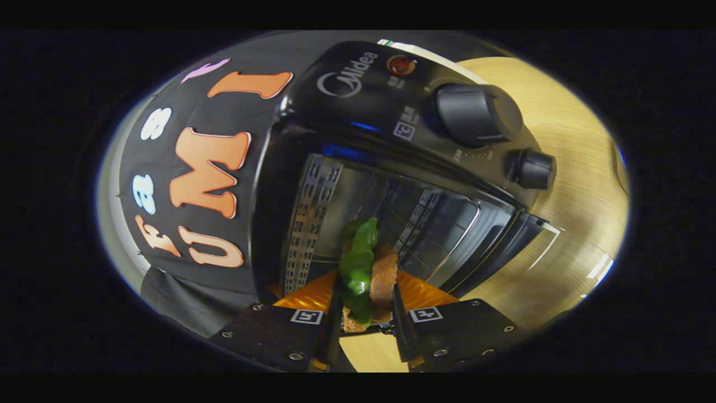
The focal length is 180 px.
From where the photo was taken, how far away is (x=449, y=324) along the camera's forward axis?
53 mm

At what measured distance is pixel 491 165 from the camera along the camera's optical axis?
74 millimetres

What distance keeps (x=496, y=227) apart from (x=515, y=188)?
0.05m

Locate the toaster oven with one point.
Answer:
(391, 139)

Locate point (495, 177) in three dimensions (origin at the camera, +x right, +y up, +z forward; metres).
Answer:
(0.071, 0.019, 0.078)

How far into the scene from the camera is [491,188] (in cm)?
8.4

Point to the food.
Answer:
(369,274)

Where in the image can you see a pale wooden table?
(576, 168)

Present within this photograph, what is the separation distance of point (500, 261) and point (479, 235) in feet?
0.13

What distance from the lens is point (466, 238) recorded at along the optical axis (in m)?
0.15

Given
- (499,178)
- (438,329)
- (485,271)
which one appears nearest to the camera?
(438,329)

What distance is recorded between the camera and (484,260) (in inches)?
5.42

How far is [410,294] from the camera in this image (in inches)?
3.52

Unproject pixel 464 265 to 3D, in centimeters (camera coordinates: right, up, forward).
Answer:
(10.0, -6.3, 15.3)

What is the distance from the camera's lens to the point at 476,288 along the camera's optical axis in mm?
151

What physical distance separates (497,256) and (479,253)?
0.02 meters

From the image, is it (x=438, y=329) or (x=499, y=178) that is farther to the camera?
(x=499, y=178)

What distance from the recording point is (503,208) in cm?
10.8

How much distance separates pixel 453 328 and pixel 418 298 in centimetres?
3.5

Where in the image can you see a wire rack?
(442, 224)

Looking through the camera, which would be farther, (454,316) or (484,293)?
(484,293)
